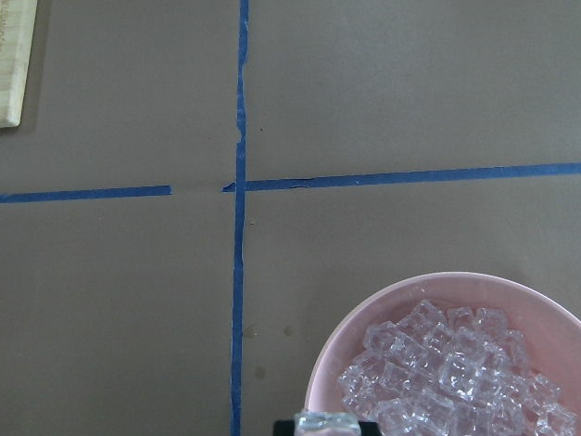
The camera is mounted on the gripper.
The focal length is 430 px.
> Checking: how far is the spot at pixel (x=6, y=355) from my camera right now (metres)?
From the lens, the spot at pixel (x=6, y=355) is about 0.431m away.
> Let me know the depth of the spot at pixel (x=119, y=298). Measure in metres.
Along the camera's viewing axis, the spot at pixel (x=119, y=298) is 0.423m out.
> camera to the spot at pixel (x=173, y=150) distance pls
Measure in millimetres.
The spot at pixel (x=173, y=150) sits 444mm from the camera.
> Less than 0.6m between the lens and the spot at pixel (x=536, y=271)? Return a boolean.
True
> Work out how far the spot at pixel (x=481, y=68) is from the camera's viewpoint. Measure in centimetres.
The spot at pixel (x=481, y=68) lies at roughly 40.7cm from the camera.
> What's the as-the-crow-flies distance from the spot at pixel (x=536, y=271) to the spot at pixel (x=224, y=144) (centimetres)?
A straight line from the spot at pixel (x=536, y=271) to the spot at pixel (x=224, y=144) would be 31.1cm long.
